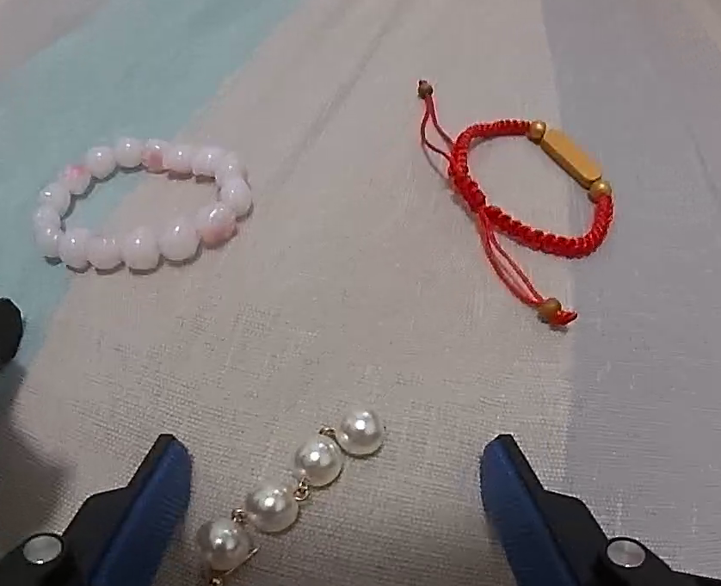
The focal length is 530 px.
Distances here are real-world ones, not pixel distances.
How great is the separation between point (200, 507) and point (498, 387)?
79mm

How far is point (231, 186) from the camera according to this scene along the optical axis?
6.37 inches

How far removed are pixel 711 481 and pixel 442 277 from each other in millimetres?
98

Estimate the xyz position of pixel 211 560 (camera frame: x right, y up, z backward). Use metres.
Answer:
(-0.033, -0.059, -0.103)

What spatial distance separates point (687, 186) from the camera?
0.19 meters

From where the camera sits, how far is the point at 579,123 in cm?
21.0

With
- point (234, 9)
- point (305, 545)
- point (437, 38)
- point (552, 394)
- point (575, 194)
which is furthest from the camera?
point (234, 9)

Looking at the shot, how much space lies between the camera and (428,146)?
0.19 m

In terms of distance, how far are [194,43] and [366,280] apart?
184 millimetres

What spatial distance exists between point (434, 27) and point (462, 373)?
0.21m

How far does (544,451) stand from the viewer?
12.1cm

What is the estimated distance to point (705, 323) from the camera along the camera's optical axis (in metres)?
0.15

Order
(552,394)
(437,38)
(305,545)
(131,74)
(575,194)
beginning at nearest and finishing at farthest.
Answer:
(305,545) < (552,394) < (575,194) < (131,74) < (437,38)

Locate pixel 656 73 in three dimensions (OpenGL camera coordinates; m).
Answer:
(0.171, 0.128, -0.254)

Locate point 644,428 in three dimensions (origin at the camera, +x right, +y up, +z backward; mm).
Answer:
(77, -36, -125)

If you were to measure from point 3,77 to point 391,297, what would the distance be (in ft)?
0.88

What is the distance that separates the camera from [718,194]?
7.36 inches

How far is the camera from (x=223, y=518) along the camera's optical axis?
109 millimetres

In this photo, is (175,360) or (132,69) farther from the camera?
(132,69)

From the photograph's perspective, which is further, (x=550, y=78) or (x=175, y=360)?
(x=550, y=78)

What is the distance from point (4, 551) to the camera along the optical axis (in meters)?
0.10

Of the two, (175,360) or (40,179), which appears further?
(40,179)

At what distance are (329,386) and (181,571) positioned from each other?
2.28 inches
